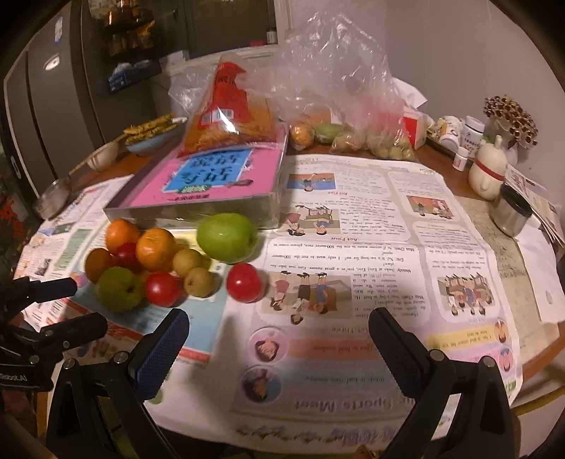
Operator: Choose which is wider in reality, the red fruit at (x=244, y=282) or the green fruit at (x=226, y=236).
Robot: the green fruit
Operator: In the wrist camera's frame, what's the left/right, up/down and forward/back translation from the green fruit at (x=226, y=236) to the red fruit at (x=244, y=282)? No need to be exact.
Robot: right by 2 cm, then down by 3 cm, then back by 2 cm
